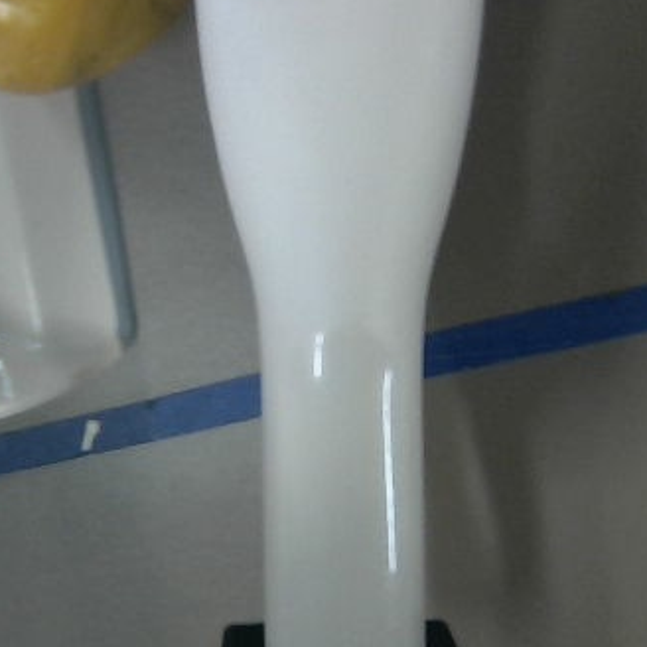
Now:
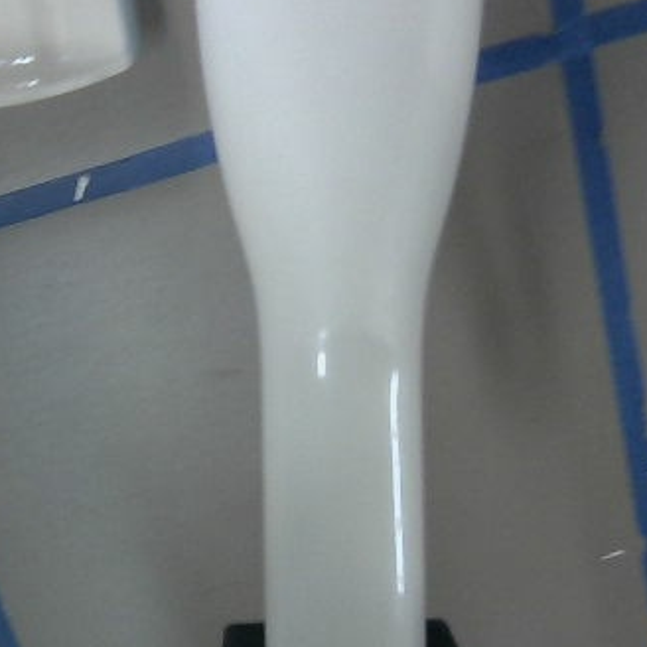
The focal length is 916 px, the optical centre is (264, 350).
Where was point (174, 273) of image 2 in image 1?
[213, 549]
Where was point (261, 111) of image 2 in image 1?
moved
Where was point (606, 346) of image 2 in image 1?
out of view
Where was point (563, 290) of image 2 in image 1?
out of view
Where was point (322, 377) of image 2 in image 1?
moved
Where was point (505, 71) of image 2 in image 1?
out of view
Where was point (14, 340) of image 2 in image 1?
[0, 616]
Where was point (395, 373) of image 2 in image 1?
moved
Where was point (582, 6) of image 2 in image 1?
out of view
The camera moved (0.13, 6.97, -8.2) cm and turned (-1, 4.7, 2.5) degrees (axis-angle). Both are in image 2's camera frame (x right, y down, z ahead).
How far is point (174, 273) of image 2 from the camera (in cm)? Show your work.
In image 1: (213, 549)
Lens distortion: small
Corrected for the turn = (213, 549) rotated by (1, -4.7, -2.5) degrees = (146, 537)
Parallax in y = 537 − 273 = 264 px
Pixels from centre = 537 − 350 = 187 px
Depth = (focal length × move down − pixels from centre × move ahead) ÷ parallax = (916 × 6.97 − 187 × (-8.2)) ÷ 264 = (6384.52 − (-1533.4)) ÷ 264 = 7917.92 ÷ 264 = 30.0 cm
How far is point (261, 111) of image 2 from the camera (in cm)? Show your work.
In image 1: it moved, so can't triangulate
Estimated depth ≈ 12.2 cm
